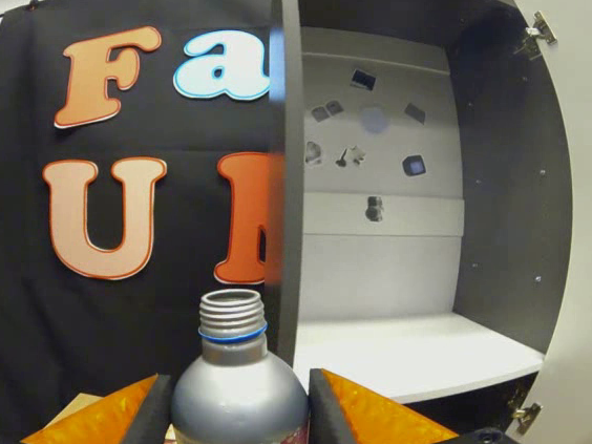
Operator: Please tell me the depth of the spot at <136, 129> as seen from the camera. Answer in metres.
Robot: 0.727
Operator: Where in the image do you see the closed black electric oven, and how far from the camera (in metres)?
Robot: Not in the image.
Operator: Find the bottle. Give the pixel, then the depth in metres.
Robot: <239, 430>, 0.103 meters
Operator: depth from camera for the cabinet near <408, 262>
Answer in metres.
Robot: 0.592
